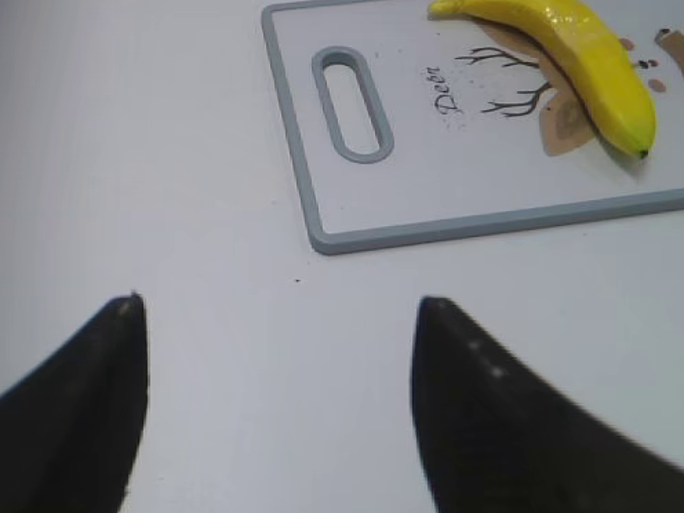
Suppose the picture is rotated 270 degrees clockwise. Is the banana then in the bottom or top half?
top

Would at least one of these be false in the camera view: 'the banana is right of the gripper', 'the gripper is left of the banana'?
no

